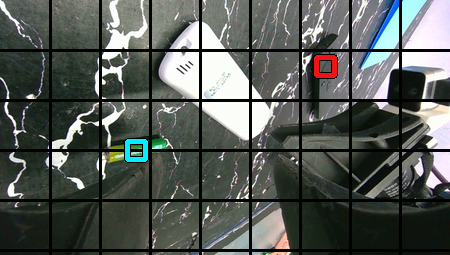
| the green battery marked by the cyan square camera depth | 6.3 in. |
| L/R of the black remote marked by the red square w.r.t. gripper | Right. |
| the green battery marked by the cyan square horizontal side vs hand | Left. |
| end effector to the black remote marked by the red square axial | 6.4 in. |
